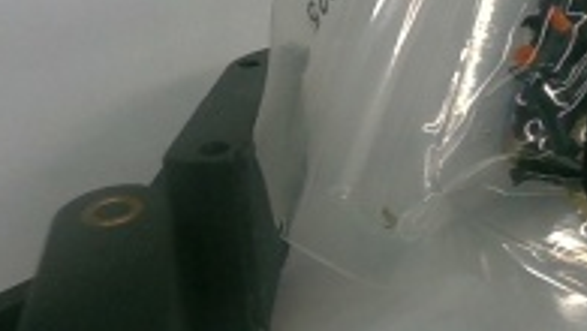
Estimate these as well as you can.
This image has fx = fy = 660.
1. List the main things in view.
Dark gripper parts, clear plastic, small dark and orange items
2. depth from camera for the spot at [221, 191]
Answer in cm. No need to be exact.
approx. 7 cm
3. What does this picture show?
A blurry close-up shows dark gripper-like parts on the left beside clear, shiny plastic, with small dark and orange items at the upper right, against a pale grey background.
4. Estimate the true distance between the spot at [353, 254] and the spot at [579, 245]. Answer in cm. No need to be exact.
approx. 4 cm
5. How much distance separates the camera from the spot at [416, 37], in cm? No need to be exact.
approx. 11 cm
